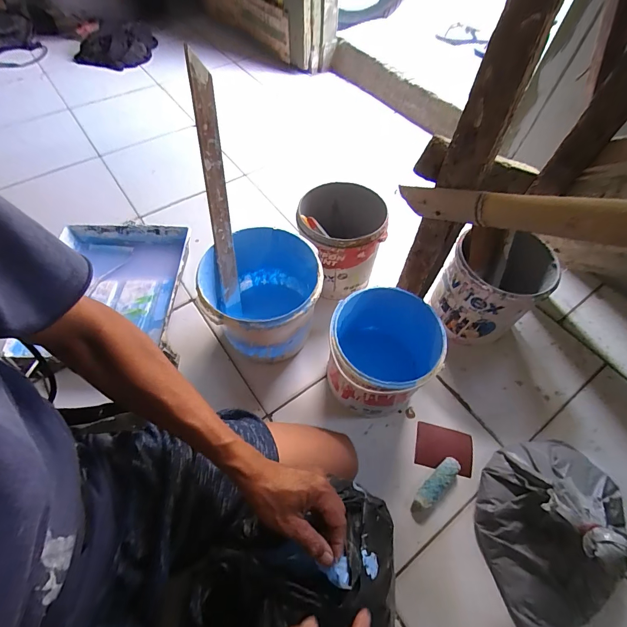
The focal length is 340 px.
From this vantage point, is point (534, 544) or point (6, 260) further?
point (534, 544)

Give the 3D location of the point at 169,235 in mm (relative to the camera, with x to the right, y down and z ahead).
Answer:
(-335, -182, 791)

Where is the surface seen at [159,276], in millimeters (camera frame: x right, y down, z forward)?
(-348, -84, 771)

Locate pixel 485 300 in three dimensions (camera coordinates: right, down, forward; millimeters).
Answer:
(302, -23, 598)

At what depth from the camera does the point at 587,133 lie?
1.867 ft

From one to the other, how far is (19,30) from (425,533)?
6.138 feet

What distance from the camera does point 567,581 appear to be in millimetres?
481

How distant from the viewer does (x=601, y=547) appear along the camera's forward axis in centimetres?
38.2

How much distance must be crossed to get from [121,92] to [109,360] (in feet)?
4.060

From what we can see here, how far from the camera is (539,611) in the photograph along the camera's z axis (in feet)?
1.585

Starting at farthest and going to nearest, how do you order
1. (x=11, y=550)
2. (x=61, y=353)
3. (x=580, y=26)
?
(x=580, y=26), (x=61, y=353), (x=11, y=550)

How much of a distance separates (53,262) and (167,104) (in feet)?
3.620

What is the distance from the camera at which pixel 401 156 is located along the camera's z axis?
1.275 m

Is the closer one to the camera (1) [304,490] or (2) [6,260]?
(2) [6,260]

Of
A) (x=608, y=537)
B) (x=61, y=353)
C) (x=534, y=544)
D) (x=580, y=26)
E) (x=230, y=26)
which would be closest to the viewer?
(x=61, y=353)

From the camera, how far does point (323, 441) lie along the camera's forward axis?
51.9 cm

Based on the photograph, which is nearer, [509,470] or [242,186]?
[509,470]

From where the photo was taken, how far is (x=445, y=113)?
40.36 inches

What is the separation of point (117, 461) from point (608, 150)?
859 millimetres

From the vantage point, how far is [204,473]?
40.4 centimetres

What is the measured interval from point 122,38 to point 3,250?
51.32 inches

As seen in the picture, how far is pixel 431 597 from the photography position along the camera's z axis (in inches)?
19.72

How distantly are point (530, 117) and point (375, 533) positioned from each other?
874mm
